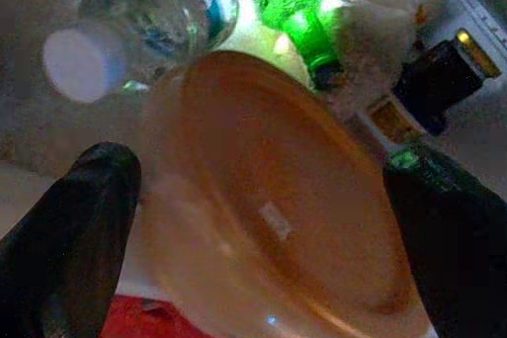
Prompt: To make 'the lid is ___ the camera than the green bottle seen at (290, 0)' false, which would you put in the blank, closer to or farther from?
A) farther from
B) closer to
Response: A) farther from

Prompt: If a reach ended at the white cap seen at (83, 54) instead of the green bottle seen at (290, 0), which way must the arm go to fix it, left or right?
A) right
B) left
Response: A) right

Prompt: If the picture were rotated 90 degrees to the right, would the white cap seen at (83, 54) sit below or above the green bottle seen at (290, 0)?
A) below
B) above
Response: B) above

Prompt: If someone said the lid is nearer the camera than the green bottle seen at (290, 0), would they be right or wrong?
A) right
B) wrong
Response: A) right

